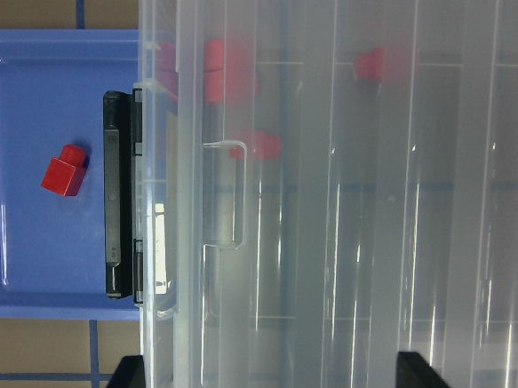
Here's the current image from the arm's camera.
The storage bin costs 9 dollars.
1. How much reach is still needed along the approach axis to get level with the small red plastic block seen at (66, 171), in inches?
12.3 inches
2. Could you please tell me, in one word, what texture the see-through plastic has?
Ridged
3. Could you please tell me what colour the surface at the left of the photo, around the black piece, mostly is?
Mostly blue
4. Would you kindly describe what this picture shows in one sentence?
A ribbed, translucent plastic object covers much of the view, with red blocks, a blue tray and a long black piece also visible.
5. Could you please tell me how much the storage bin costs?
The storage bin costs 9 dollars.
